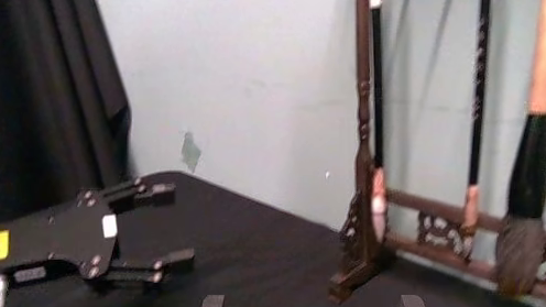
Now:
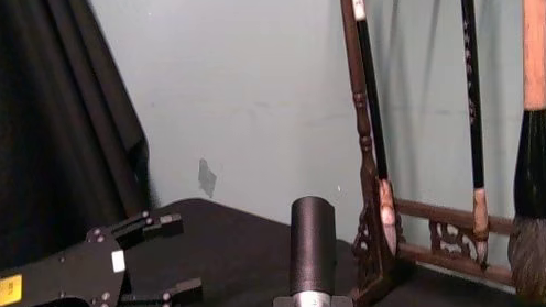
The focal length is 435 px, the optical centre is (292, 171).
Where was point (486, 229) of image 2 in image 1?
[474, 225]
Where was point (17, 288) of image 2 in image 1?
[3, 245]
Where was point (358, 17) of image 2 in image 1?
[373, 4]
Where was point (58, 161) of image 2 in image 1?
[37, 120]
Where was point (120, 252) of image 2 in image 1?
[112, 217]
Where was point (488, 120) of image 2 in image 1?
[485, 120]
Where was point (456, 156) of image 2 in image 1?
[449, 153]
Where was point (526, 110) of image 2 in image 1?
[530, 114]
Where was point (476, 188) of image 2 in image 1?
[470, 185]
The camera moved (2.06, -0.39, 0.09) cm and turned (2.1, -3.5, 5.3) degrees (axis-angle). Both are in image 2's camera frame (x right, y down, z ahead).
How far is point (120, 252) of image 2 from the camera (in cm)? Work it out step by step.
Match in image 1: (112, 217)
Lens distortion: small
With the camera's turn undone = (112, 217) rotated by (-2.1, 3.5, -5.3) degrees = (147, 247)
Shift in x = 147 − 120 = 27 px
Pixels from centre = 147 − 292 = -145 px
Depth = (focal length × move right − pixels from centre × move ahead) / shift = (435 × 2.06 − (-145) × 0.09) / 27 = (896.1 − (-13.05)) / 27 = 909.15 / 27 = 33.7 cm
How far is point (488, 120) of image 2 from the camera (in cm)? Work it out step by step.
Match in image 1: (485, 120)
Lens distortion: small
With the camera's turn undone = (485, 120) rotated by (-2.1, 3.5, -5.3) degrees = (512, 116)
Shift in x = 512 − 488 = 24 px
Pixels from centre = 512 − 292 = 220 px
Depth = (focal length × move right − pixels from centre × move ahead) / shift = (435 × 2.06 − 220 × 0.09) / 24 = (896.1 − 19.8) / 24 = 876.3 / 24 = 36.5 cm
